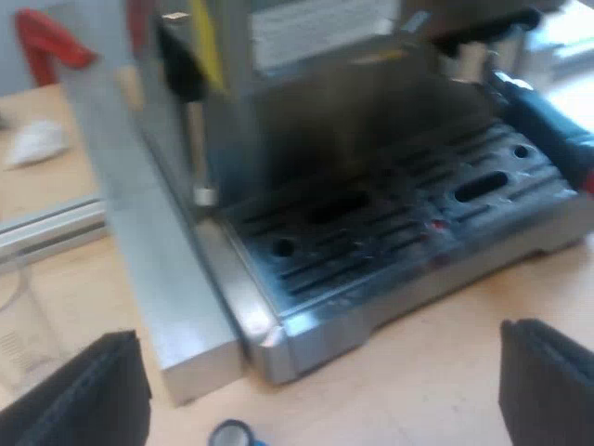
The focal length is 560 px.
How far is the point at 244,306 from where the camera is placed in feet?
1.252

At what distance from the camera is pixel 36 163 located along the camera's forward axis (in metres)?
0.576

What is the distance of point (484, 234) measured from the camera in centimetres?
41.9

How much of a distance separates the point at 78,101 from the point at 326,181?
0.278m

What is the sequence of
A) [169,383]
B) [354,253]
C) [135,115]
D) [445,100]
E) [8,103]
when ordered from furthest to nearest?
[8,103], [135,115], [445,100], [354,253], [169,383]

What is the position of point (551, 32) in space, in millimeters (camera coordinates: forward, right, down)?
(716, 312, -258)

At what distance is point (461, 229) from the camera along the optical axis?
422mm

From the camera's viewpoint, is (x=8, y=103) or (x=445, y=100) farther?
(x=8, y=103)

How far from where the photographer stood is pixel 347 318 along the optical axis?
0.384 meters

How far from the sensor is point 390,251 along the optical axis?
1.338ft

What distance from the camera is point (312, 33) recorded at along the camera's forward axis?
24.3cm

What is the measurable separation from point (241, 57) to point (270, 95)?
159 mm

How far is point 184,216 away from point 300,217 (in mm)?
92

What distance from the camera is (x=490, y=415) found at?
1.254 ft

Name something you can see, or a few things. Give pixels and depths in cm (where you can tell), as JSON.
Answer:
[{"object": "clear measuring glass", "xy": [19, 316]}, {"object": "blue tamper", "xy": [232, 435]}, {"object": "espresso machine", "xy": [371, 111], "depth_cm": 44.7}]

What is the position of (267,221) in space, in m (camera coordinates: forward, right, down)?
(0.430, -0.028, -0.012)

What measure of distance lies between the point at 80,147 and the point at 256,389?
34.2 centimetres

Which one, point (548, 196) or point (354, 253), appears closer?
point (354, 253)
